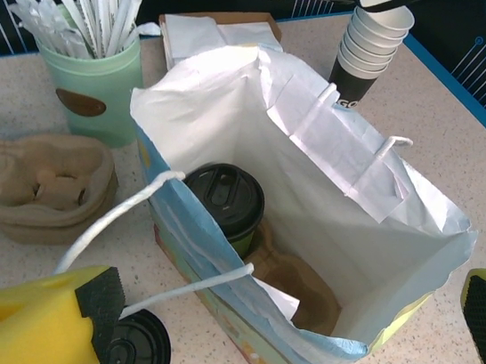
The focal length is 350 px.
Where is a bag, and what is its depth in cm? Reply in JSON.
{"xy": [351, 209], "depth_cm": 29.4}
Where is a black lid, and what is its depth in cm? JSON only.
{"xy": [230, 193], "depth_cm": 34.4}
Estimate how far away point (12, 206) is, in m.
0.34
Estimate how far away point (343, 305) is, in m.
0.39
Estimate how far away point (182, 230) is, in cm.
23.1
